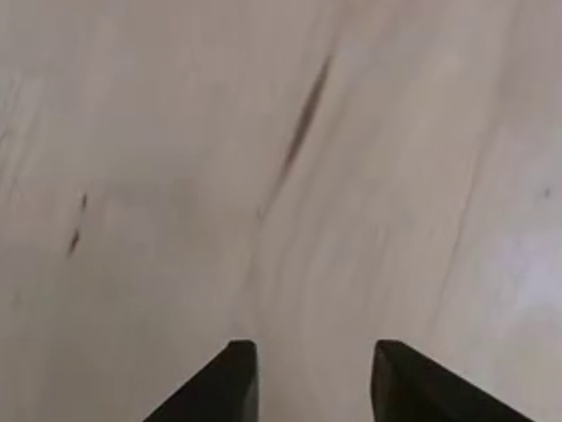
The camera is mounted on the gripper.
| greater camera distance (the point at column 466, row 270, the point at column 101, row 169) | point at column 466, row 270 |
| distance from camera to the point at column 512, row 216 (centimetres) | 15.6 |
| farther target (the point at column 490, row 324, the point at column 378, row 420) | point at column 490, row 324 |
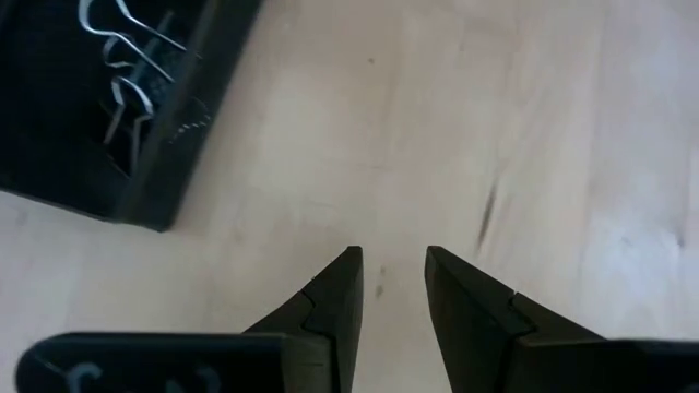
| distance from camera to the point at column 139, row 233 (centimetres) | 13.1 |
